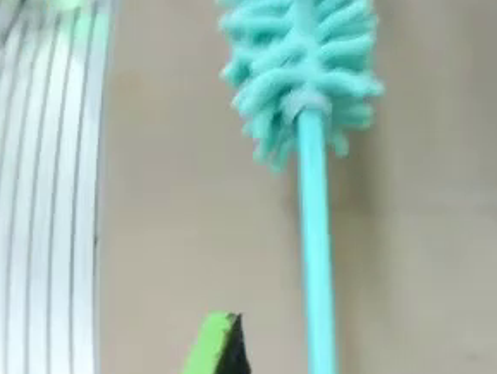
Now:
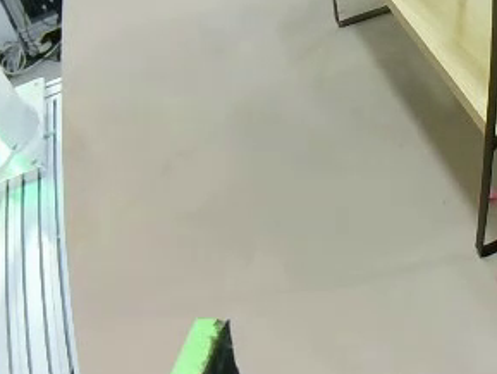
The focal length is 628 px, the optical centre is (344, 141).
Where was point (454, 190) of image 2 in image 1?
out of view
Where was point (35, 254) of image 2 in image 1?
[76, 98]
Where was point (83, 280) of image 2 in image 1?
[118, 148]
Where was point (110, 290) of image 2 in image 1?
[147, 166]
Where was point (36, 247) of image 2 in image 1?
[80, 88]
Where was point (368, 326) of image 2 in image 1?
[428, 268]
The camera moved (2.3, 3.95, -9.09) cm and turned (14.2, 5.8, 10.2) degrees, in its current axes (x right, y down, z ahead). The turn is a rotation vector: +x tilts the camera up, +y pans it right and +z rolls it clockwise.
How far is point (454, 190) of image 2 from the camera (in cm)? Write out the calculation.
In image 1: out of view, so can't triangulate
Depth by eye: about 60.1 cm
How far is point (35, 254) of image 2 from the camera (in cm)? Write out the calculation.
In image 1: (76, 98)
Lens distortion: too large to triangulate
Depth by eye: about 79.7 cm
